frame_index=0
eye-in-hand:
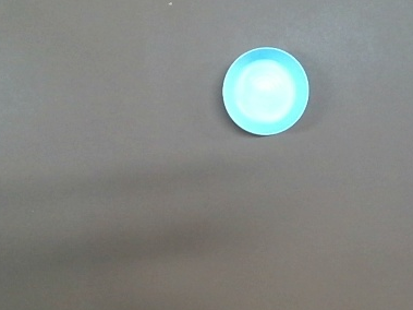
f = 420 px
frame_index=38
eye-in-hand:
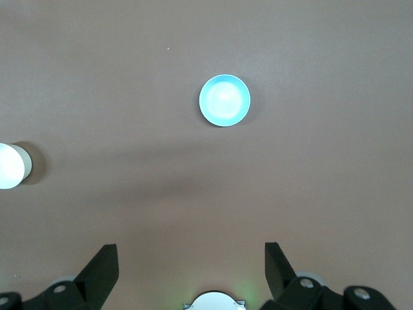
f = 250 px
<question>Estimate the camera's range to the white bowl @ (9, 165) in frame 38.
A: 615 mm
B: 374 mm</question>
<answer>A</answer>
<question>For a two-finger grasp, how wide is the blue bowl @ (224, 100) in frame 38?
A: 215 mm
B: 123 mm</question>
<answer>B</answer>
